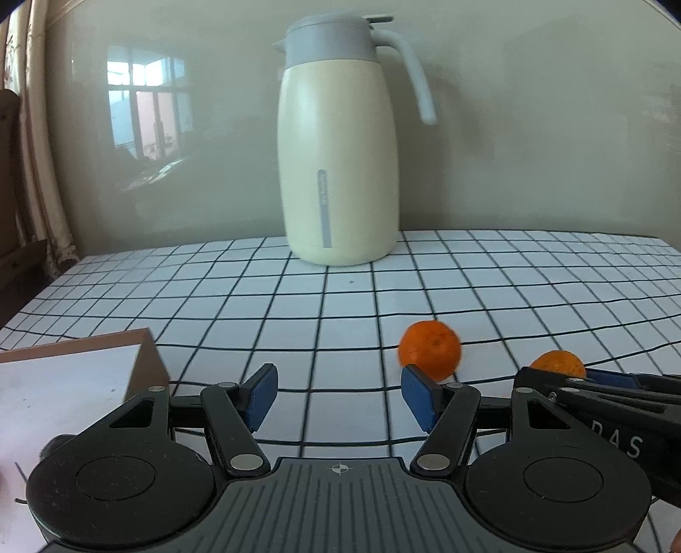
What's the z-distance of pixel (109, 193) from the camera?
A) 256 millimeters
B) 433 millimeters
B
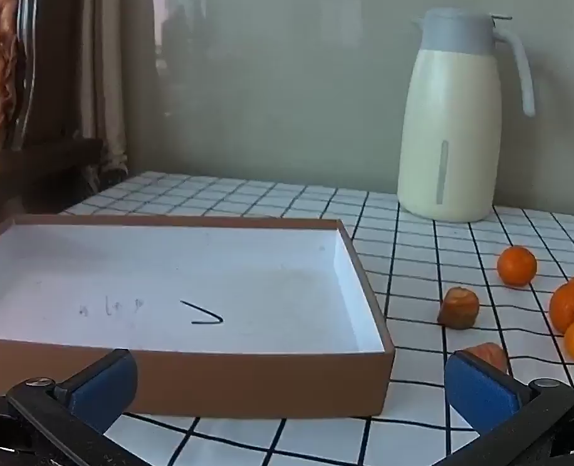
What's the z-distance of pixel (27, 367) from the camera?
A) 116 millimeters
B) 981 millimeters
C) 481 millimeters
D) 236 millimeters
D
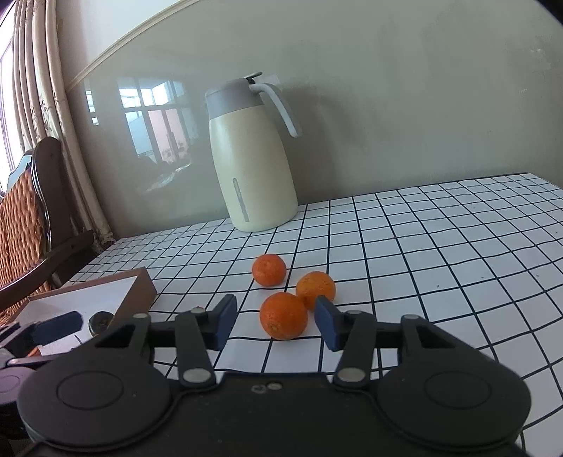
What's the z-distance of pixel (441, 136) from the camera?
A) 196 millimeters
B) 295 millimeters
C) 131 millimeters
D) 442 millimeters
D
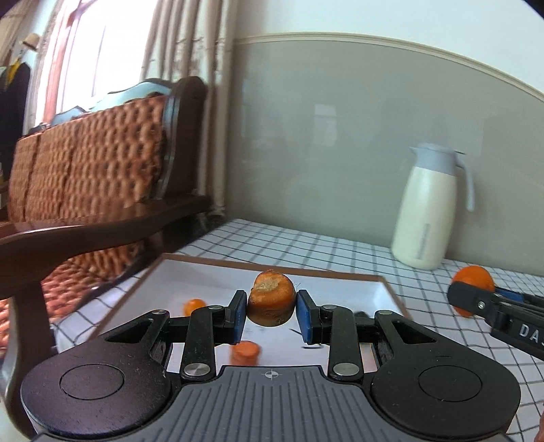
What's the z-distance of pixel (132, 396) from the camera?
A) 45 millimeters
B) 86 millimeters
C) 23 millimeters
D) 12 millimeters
A
